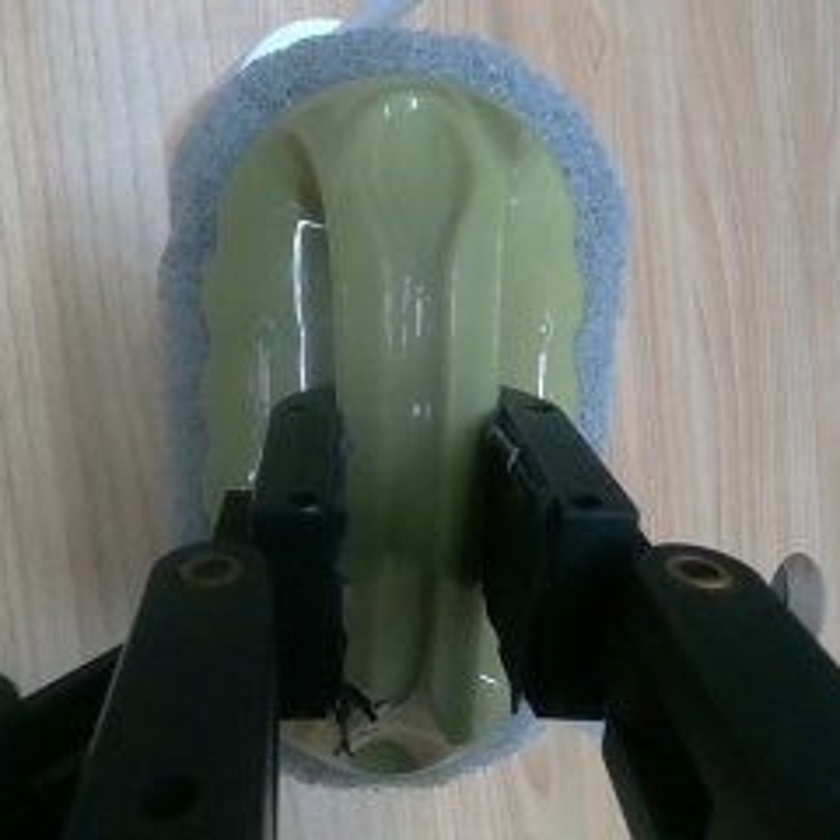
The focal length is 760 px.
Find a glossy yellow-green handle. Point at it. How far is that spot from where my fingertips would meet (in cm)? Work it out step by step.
Where the fingertips would meet: pixel (394, 478), depth ≈ 11.2 cm
Glossy yellow-green handle: pixel (393, 288), depth ≈ 9.3 cm
Forward = object depth - fingertip depth = 9.3 - 11.2 = -1.9 cm
Right of the fingertips ≈ -0.2 cm
Down from the fingertips ≈ -2.5 cm
Distance = √(forward² + right² + down²) = √((-1.9)² + (-0.2)² + (-2.5)²) = 3.1 cm
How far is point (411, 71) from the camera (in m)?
0.109
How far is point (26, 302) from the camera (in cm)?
17.8
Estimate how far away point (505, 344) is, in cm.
10.9
